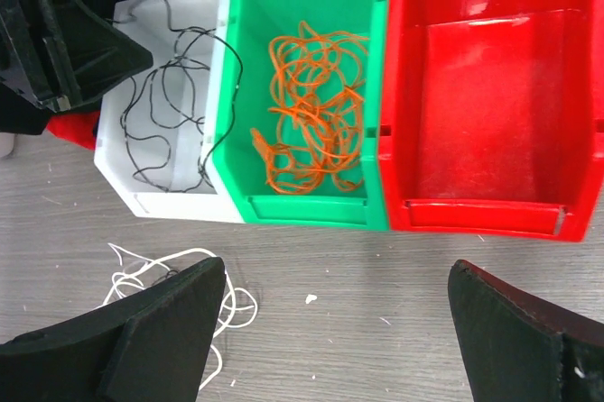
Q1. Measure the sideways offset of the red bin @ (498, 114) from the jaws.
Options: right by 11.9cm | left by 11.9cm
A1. right by 11.9cm

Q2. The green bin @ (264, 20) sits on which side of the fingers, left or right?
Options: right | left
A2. left

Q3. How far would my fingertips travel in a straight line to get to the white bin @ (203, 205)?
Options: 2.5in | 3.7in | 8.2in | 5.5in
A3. 8.2in

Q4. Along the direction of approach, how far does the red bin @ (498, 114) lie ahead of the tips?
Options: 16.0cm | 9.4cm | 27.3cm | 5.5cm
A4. 16.0cm

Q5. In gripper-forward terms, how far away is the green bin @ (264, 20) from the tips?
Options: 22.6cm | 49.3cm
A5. 22.6cm

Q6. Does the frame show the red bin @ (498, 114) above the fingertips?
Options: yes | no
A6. yes

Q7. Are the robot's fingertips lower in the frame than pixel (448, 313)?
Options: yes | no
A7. no

